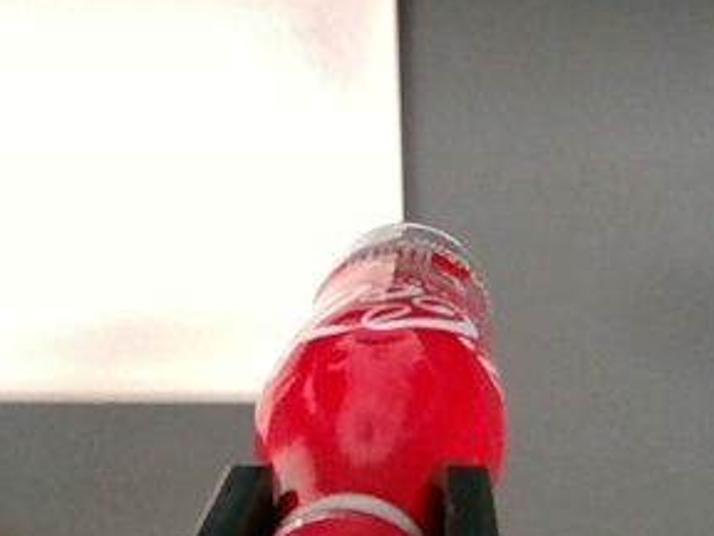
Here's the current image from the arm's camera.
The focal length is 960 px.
Q: Guess how far the tray at (x=73, y=155) is from the lens.
A: approximately 22.3 in
Q: When you look at this picture and think about how far things are from the camera, which would you say is nearer, the bottle at (x=375, y=467) or the spot at (x=576, y=294)?
A: the bottle at (x=375, y=467)
Q: Which is more close to camera, the spot at (x=583, y=232) or the spot at (x=313, y=408)?
A: the spot at (x=313, y=408)
Q: How far does the camera sit from the spot at (x=164, y=269)?
A: approximately 22.4 in
